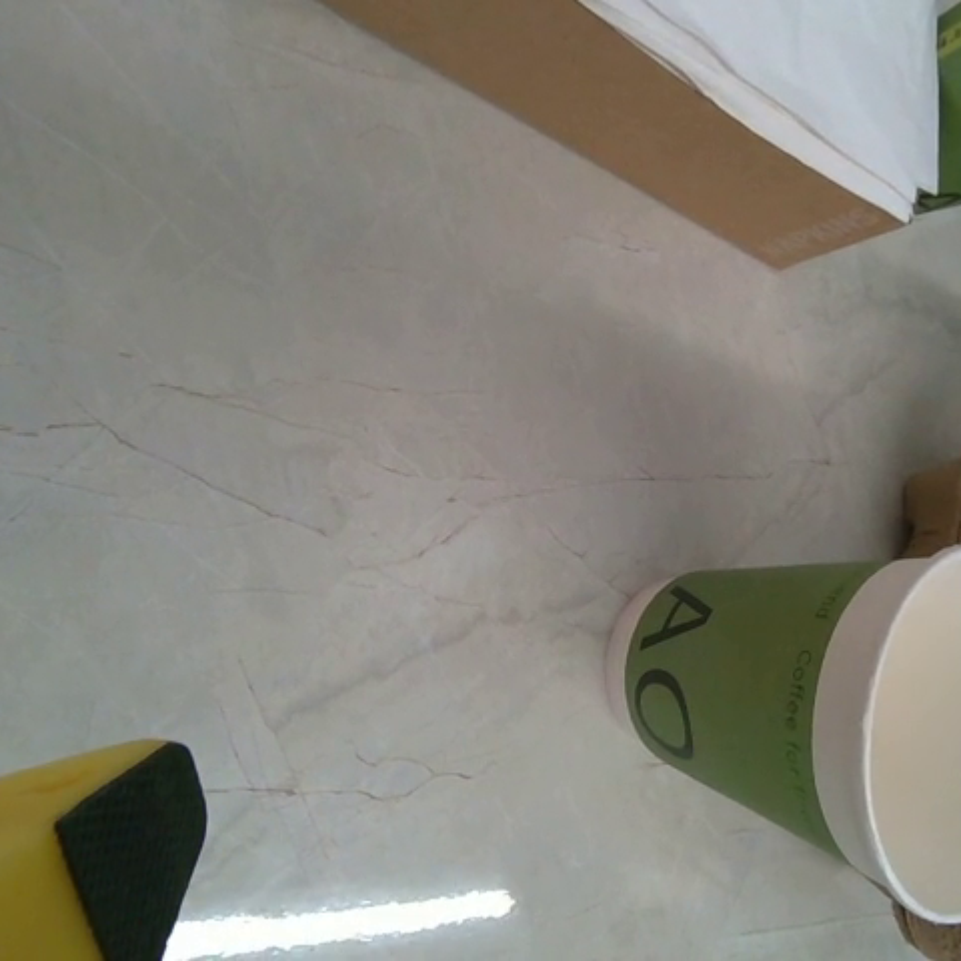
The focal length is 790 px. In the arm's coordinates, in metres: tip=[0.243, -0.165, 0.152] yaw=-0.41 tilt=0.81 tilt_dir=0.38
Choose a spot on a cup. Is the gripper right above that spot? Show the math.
Cup: at (831, 699)
Going straight down, the gripper lands at: (269, 659)
Offset right in the picture ≈ 0.091 m
Offset up in the picture ≈ -0.006 m
Picture right, in the arm's axes = (cos(yaw), sin(yaw)) = (cos(-0.41), sin(-0.41)) = (0.917, -0.399)
Picture up, in the arm's axes = (-sin(yaw), cos(yaw)) = (0.399, 0.917)
Move = offset right × picture right + offset up × picture up = 0.091 × (0.917, -0.399) + (-0.006) × (0.399, 0.917) = (0.081, -0.042) m
New position = tip + move = (0.243, -0.165) + (0.081, -0.042) = (0.324, -0.207) m
Length of the move = √(0.081² + (-0.042)²) = 0.091 m
Lined up (within 0.02 m)? 0.091 ≥ 0.02, so no
